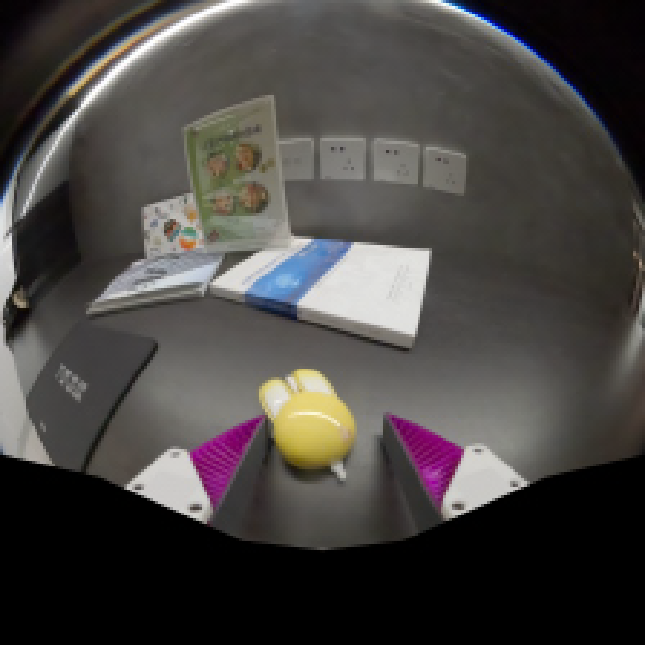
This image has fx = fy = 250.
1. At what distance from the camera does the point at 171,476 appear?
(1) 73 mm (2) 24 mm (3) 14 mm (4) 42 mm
1
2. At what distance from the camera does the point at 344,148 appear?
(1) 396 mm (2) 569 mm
1
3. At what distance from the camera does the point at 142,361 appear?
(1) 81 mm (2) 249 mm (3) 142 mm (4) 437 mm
2
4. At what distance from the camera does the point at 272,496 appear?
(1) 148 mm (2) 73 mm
1
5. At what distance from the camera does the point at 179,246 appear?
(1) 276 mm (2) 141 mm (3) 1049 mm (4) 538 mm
4
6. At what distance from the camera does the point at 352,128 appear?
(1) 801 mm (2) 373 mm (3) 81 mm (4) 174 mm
2
